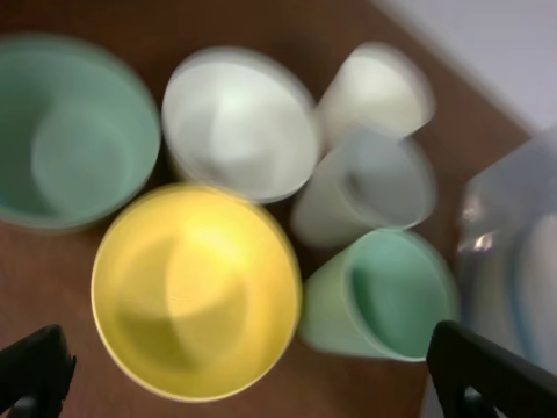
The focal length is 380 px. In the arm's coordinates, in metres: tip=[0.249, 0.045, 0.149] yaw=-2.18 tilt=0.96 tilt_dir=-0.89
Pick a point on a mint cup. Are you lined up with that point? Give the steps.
Mint cup: pixel (40, 125)
Going straight down, the gripper lands at: (157, 369)
Error right in the picture ≈ -0.098 m
Error up in the picture ≈ 0.150 m
Picture right, in the arm's axes = (cos(yaw), sin(yaw)) = (cos(-2.18), sin(-2.18)) = (-0.572, -0.820)
Picture up, in the arm's axes = (-sin(yaw), cos(yaw)) = (0.820, -0.572)
Move = error right × picture right + error up × picture up = -0.098 × (-0.572, -0.820) + 0.150 × (0.820, -0.572) = (0.179, -0.005) m
New position = tip + move = (0.249, 0.045) + (0.179, -0.005) = (0.428, 0.040) m
Length of the move = √(0.179² + (-0.005)²) = 0.179 m
Lined up (within 0.02 m)? 0.179 ≥ 0.02, so no
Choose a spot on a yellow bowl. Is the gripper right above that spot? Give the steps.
Yellow bowl: pixel (197, 292)
Going straight down, the gripper lands at: (157, 369)
Error right in the picture ≈ 0.022 m
Error up in the picture ≈ 0.049 m
Picture right, in the arm's axes = (cos(yaw), sin(yaw)) = (cos(-2.18), sin(-2.18)) = (-0.572, -0.820)
Picture up, in the arm's axes = (-sin(yaw), cos(yaw)) = (0.820, -0.572)
Move = error right × picture right + error up × picture up = 0.022 × (-0.572, -0.820) + 0.049 × (0.820, -0.572) = (0.028, -0.046) m
New position = tip + move = (0.249, 0.045) + (0.028, -0.046) = (0.277, -0.001) m
Length of the move = √(0.028² + (-0.046)²) = 0.054 m
Lined up (within 0.02 m)? 0.054 ≥ 0.02, so no
